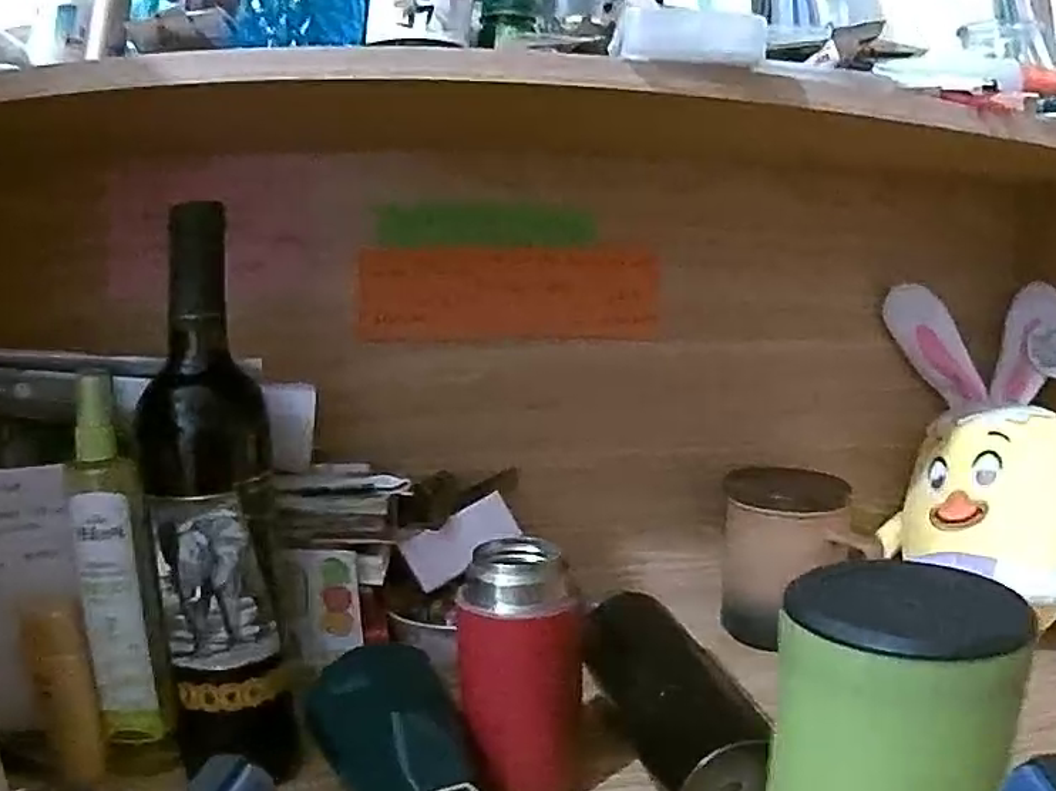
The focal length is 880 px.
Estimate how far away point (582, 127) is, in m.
0.46
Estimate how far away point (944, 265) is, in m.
0.66
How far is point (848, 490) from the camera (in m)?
0.61
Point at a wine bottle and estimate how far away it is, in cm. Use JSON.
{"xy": [201, 421], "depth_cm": 36.5}
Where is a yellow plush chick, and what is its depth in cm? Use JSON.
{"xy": [999, 504], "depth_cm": 56.8}
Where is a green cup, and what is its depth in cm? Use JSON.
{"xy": [905, 665], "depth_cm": 18.2}
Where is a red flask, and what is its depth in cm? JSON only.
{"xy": [517, 601], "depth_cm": 39.3}
